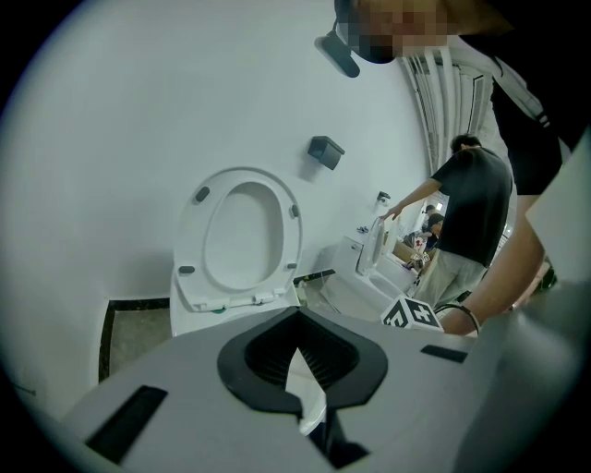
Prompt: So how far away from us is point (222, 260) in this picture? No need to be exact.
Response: 14 inches

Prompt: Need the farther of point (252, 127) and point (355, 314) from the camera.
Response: Point (355, 314)

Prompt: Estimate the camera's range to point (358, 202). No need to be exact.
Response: 47 inches

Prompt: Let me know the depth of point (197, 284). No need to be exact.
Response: 12 inches

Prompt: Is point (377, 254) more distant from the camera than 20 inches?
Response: Yes

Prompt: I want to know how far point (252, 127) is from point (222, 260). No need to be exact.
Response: 22 inches

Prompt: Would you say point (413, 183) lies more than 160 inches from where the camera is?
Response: No

